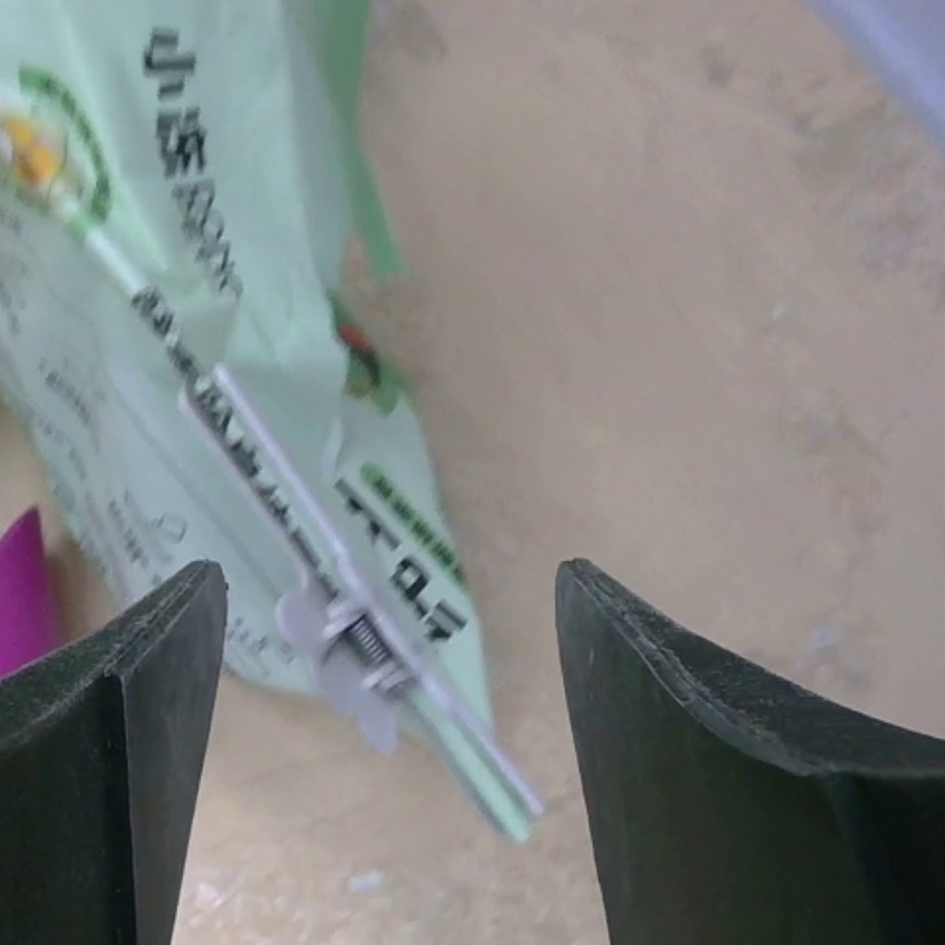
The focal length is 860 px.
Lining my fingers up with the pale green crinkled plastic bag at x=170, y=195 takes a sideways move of 5.2 cm to the left.
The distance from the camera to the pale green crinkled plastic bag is 20.1 cm.
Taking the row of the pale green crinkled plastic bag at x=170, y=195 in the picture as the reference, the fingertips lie below it.
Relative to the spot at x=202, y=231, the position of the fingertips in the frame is lower.
